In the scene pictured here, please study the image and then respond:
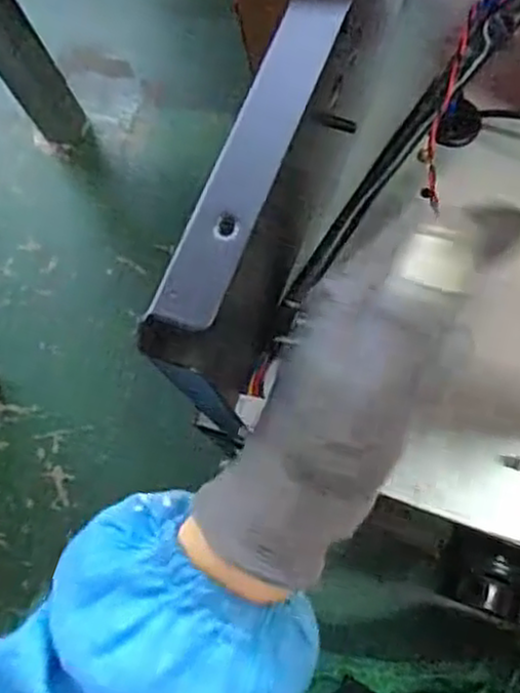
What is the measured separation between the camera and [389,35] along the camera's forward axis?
426mm

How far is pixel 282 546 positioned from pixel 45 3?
82.6 cm

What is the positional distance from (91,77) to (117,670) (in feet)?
2.808

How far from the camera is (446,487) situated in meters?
0.355

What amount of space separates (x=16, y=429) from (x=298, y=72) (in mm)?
634

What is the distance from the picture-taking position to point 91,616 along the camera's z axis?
261 mm

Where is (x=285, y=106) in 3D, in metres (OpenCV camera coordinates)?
(0.009, -0.075, 0.233)

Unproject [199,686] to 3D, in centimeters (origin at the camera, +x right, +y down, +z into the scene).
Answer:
(-1.9, 11.4, 24.8)

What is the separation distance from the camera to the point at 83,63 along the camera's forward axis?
94.6 cm

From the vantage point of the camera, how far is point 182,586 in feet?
0.843

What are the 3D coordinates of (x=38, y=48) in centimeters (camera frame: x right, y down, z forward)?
(-22.0, -30.1, 77.7)

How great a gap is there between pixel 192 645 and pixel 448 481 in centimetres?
16.0

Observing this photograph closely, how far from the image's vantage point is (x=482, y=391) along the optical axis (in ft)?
1.187

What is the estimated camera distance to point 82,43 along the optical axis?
36.92 inches

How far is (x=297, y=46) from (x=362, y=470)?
0.138 metres

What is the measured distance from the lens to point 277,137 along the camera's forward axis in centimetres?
23.1

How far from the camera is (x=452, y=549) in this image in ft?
1.603
